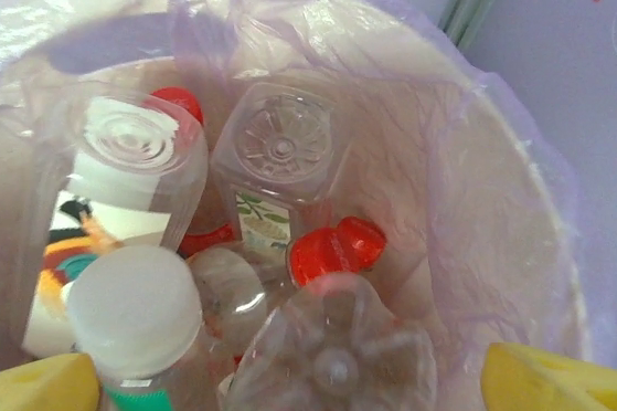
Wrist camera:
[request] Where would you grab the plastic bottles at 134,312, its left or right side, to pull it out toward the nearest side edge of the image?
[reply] left
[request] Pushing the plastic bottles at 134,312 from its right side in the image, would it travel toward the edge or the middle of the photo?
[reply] the edge
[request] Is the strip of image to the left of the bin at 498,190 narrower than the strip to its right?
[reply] no
